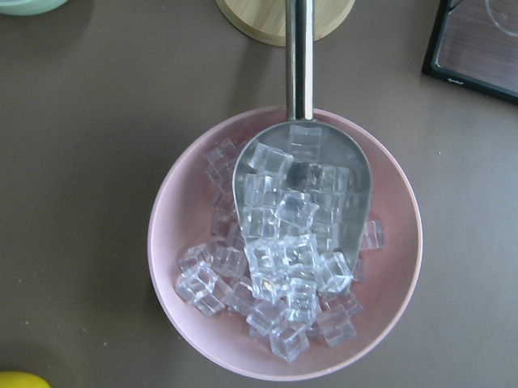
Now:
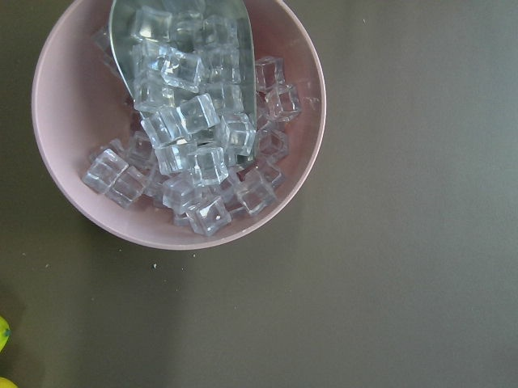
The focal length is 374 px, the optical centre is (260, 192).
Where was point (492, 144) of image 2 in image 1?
out of view
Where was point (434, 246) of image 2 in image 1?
[469, 371]
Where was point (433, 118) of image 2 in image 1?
[485, 252]
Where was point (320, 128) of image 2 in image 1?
[410, 282]
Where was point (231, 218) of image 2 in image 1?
[309, 343]
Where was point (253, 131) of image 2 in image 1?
[350, 276]
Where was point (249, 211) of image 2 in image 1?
[327, 340]
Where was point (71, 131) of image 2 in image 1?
[171, 239]
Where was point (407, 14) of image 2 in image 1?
[476, 154]
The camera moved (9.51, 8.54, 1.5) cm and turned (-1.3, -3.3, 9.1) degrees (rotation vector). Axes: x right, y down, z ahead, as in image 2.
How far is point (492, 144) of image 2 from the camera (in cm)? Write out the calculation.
Same point in image 1: out of view, so can't triangulate
Depth by eye ≈ 35.9 cm
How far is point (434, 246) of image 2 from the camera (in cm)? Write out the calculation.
Same point in image 1: (469, 371)
Lens distortion: small
Without the rotation = (469, 371) rotated by (1.3, 3.3, -9.1) degrees = (522, 329)
Disparity in x = 522 − 434 = 88 px
Pixels from centre = 522 − 260 = 262 px
Depth = (focal length × move right − pixels from centre × move ahead) ÷ disparity = (374 × 9.51 − 262 × 1.5) ÷ 88 = (3556.74 − 393) ÷ 88 = 3163.74 ÷ 88 = 36.0 cm
